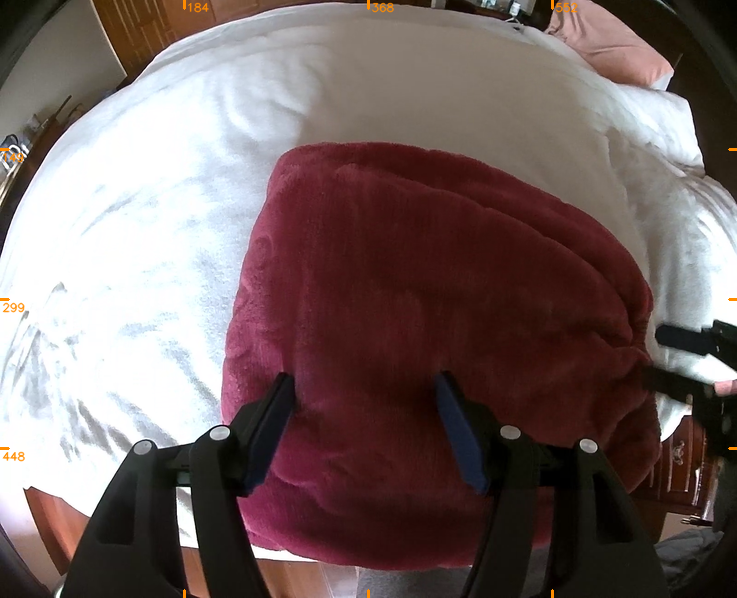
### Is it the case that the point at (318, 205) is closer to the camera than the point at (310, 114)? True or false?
true

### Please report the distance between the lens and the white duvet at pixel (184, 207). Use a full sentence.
The camera is separated from the white duvet at pixel (184, 207) by 24.5cm.

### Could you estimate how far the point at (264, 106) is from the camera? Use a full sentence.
From where the picture was taken, the point at (264, 106) is about 26.9cm away.

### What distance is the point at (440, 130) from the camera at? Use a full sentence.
The distance between the lens and the point at (440, 130) is 26.2cm.

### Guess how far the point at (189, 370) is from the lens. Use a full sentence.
From where the picture was taken, the point at (189, 370) is about 21.1cm away.

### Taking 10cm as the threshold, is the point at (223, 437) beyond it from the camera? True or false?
false

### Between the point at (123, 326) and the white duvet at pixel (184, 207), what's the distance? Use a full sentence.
The real-world distance between the point at (123, 326) and the white duvet at pixel (184, 207) is approximately 14.6cm.

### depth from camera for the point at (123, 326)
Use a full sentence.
Seen from the camera, the point at (123, 326) lies at a depth of 22.5cm.

